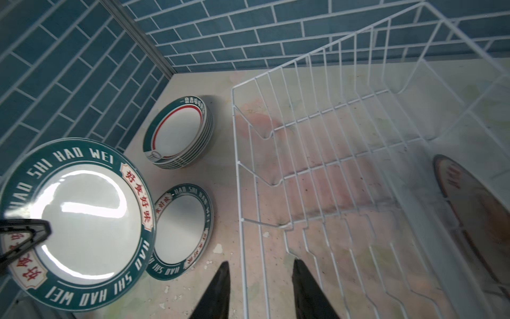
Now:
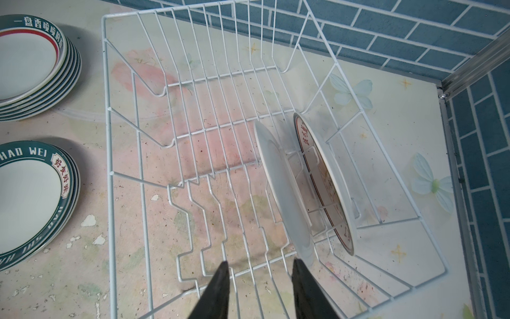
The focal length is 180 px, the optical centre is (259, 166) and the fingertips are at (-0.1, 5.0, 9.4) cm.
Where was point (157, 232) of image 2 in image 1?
[269, 270]
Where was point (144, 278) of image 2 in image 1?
[259, 314]
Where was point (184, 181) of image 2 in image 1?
[293, 222]
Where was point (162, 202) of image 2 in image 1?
[272, 240]
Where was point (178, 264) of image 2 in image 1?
[290, 309]
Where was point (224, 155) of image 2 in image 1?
[332, 195]
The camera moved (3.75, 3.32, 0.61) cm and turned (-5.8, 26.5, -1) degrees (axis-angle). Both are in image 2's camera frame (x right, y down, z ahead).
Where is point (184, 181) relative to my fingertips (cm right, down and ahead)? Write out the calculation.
Same point in image 1: (293, 222)
Lens distortion: small
With the camera's turn undone = (293, 222) rotated by (5.8, -26.5, 1) degrees = (207, 203)
Shift in x = 207 - 184 = 23 px
Pixels from centre = 207 - 259 = -52 px
Depth = (focal length · move right - pixels from centre · move ahead) / shift = (180 · 3.75 - (-52) · 0.61) / 23 = (675 - (-31.72)) / 23 = 706.72 / 23 = 30.7 cm
Right of the camera ≈ -12.8 cm
Down from the camera ≈ 2.4 cm
From the fingertips = (right, down, depth) - fingertips = (-12.8, 2.4, 30.7) - (-0.1, 5.0, 9.4) = (-12.7, -2.6, 21.3) cm
Between the fingers? no
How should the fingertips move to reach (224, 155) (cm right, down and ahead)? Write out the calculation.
Same point in image 1: (332, 195)
Lens distortion: small
With the camera's turn undone = (332, 195) rotated by (5.8, -26.5, 1) degrees = (244, 175)
Shift in x = 244 - 224 = 20 px
Pixels from centre = 244 - 259 = -15 px
Depth = (focal length · move right - pixels from centre · move ahead) / shift = (180 · 3.75 - (-15) · 0.61) / 20 = (675 - (-9.15)) / 20 = 684.15 / 20 = 34.2 cm
Right of the camera = (x - centre x) · depth / focal length = (224 - 259) · 34.2 / 180 = -6.7 cm
Down from the camera = (y - centre y) · depth / focal length = (155 - 166) · 34.2 / 180 = -2.1 cm
From the fingertips = (right, down, depth) - fingertips = (-6.7, -2.1, 34.2) - (-0.1, 5.0, 9.4) = (-6.6, -7.1, 24.8) cm
Between the fingers? no
